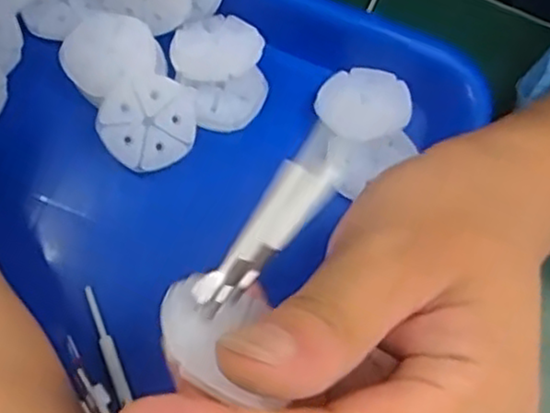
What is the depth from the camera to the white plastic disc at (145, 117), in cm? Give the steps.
Edge pixels: (95, 122), (196, 122)
True size across the line of sight: about 4.1 cm
Size in pixels = 196 - 95 = 101 px
Focal length: about 700 px
Distance = focal length * true size / size in pixels = 700 * 4.1 / 101 = 28.4 cm
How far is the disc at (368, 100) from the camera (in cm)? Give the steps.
Edge pixels: (314, 104), (411, 104)
True size across the line of sight: about 4.1 cm
Size in pixels = 411 - 314 = 97 px
Distance = focal length * true size / size in pixels = 700 * 4.1 / 97 = 29.6 cm
